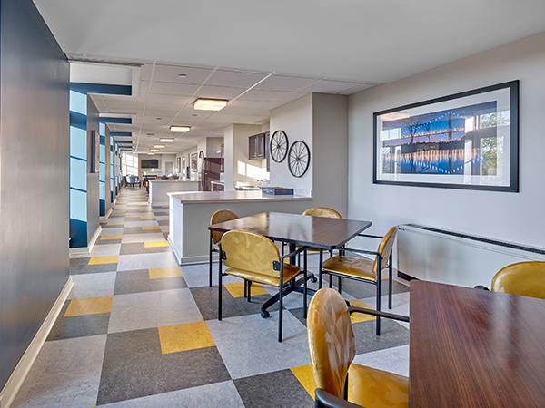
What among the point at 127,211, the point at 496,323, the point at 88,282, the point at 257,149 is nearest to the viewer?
the point at 496,323

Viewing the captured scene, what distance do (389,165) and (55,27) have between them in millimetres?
3855

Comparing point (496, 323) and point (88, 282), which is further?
point (88, 282)

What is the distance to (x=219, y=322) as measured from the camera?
9.38 ft

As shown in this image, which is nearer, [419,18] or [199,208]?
[419,18]

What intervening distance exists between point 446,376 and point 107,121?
8731 millimetres

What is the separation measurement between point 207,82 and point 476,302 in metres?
4.15

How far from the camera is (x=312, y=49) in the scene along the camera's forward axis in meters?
3.38

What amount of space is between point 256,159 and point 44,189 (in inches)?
233

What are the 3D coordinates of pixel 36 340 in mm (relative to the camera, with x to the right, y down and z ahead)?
(-1590, 922, 2357)

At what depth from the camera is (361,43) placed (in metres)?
3.20

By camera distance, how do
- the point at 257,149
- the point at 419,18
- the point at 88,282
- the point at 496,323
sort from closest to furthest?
the point at 496,323 → the point at 419,18 → the point at 88,282 → the point at 257,149

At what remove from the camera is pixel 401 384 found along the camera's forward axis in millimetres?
1350

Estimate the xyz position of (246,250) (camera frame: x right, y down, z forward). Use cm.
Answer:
(-19, 35, 258)

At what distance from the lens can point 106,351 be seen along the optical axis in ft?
7.84

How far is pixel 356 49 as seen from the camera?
336cm

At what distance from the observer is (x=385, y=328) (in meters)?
2.76

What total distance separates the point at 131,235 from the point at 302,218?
13.5 ft

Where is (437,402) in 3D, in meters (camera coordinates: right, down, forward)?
(0.38, 0.45, 0.80)

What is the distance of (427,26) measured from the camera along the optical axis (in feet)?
9.27

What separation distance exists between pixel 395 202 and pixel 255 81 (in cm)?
242

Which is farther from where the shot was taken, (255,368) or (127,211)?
(127,211)

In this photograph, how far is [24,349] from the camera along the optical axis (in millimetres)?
2152
